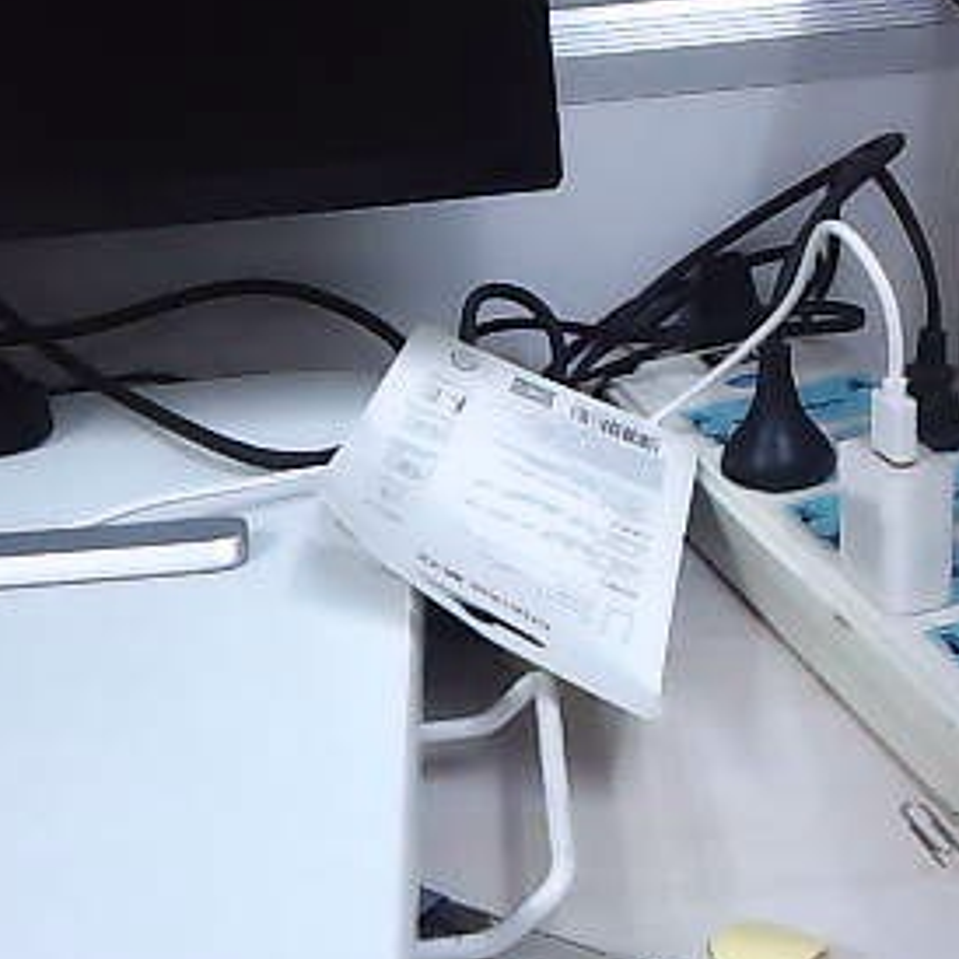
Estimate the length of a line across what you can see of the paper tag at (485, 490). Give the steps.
Physical size ~ 10.7 cm
Edge pixels: (359, 427), (675, 585)
Size in the image = sqrt((675 - 359)**2 + (585 - 427)**2) = 353 px
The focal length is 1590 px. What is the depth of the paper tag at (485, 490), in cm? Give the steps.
Depth = focal length * physical size / size in the image = 1590 * 10.7 / 353 = 48.2 cm
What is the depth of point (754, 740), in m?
0.46
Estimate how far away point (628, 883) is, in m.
0.41
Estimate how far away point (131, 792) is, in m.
0.36
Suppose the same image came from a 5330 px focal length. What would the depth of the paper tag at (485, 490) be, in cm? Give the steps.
Depth = focal length * physical size / size in the image = 5330 * 10.7 / 353 = 161.6 cm
